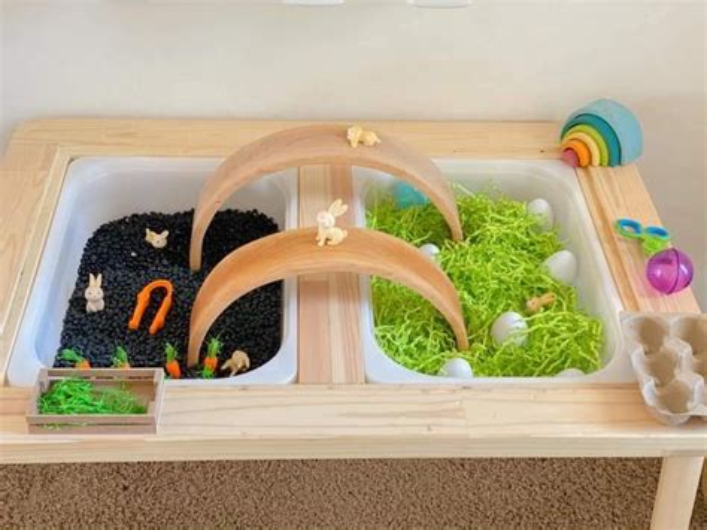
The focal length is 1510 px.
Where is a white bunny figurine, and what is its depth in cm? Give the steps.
Pixel: (330, 224)
Edge pixels: (325, 244), (337, 199)
Size in the image = sqrt((337 - 325)^2 + (244 - 199)^2) = 47 px
Physical size ≈ 4.7 cm
Depth = focal length * physical size / size in the image = 1510 * 4.7 / 47 = 151.0 cm
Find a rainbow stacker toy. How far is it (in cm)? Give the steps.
Pixel: (601, 136)
Edge pixels: (561, 141), (642, 132)
Size in the image = sqrt((642 - 561)^2 + (141 - 132)^2) = 81 px
Physical size ≈ 9.4 cm
Depth = focal length * physical size / size in the image = 1510 * 9.4 / 81 = 175.2 cm
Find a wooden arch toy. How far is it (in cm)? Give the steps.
Pixel: (318, 262)
Edge pixels: (202, 285), (437, 267)
Size in the image = sqrt((437 - 202)^2 + (285 - 267)^2) = 236 px
Physical size ≈ 24.2 cm
Depth = focal length * physical size / size in the image = 1510 * 24.2 / 236 = 154.8 cm
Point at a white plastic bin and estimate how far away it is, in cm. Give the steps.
Pixel: (121, 199)
Edge pixels: (35, 279), (297, 208)
Size in the image = sqrt((297 - 35)^2 + (279 - 208)^2) = 271 px
Physical size ≈ 31.9 cm
Depth = focal length * physical size / size in the image = 1510 * 31.9 / 271 = 177.7 cm
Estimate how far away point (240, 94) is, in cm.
184.3
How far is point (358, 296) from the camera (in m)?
1.612
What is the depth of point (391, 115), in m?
1.880
